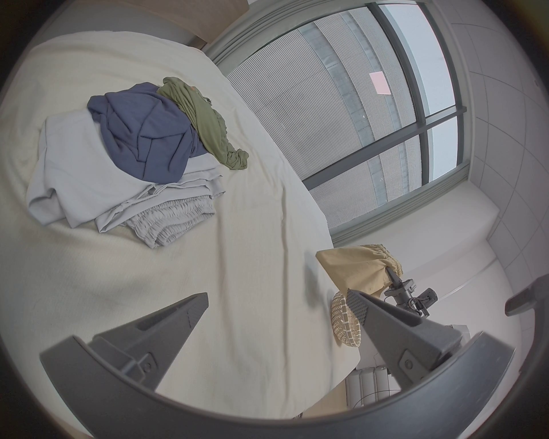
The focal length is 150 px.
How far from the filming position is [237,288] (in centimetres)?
23.7

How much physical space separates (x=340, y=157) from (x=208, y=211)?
5.536 feet

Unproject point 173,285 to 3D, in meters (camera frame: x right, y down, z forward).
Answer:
(-0.125, 0.081, 0.152)

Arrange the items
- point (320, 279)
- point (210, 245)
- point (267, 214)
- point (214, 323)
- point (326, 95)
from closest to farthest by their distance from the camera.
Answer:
point (214, 323), point (210, 245), point (267, 214), point (320, 279), point (326, 95)

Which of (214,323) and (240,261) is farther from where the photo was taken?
(240,261)

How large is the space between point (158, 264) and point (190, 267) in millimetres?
46

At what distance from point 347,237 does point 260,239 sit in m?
2.04

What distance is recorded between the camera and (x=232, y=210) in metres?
0.32

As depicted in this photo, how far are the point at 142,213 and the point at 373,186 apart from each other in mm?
2094

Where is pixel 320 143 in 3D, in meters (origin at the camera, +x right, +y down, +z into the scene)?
(0.481, -0.810, 1.422)

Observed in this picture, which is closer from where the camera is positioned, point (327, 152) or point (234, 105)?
point (234, 105)

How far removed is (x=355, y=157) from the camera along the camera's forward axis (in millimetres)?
1432

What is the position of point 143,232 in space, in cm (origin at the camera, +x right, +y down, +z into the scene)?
(-14.7, 1.4, 13.2)

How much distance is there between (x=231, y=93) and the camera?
0.73m

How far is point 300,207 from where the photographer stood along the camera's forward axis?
0.82 meters

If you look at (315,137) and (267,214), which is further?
(315,137)

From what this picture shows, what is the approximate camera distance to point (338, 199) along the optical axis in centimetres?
179.2

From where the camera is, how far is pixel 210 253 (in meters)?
0.22

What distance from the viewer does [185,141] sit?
0.23 m

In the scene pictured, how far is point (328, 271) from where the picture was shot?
0.46 metres

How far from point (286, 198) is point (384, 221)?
189.7 centimetres

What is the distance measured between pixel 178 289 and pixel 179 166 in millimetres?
191

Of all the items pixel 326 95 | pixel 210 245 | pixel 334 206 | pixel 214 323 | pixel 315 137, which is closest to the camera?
pixel 214 323
